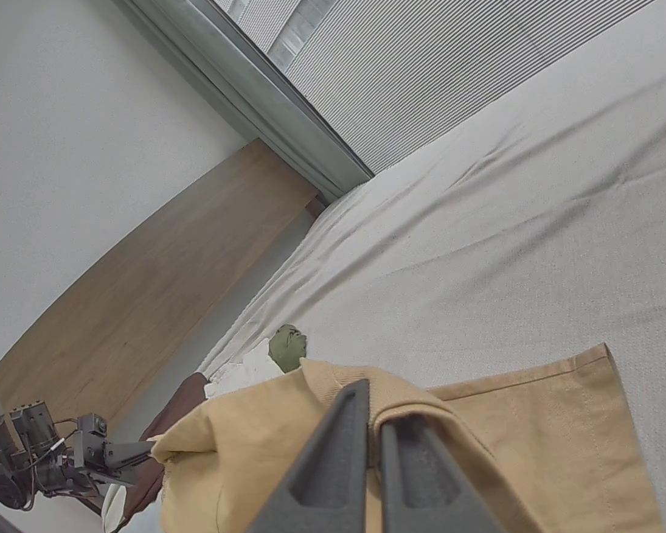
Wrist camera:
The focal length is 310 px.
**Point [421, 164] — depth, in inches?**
approx. 32 inches

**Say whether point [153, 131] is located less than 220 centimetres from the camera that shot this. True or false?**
true

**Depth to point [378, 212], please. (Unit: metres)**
approx. 0.78 metres

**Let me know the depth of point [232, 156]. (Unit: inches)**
approx. 51 inches

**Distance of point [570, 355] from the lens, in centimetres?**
approx. 17 centimetres

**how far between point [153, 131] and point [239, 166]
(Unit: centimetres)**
approx. 41 centimetres

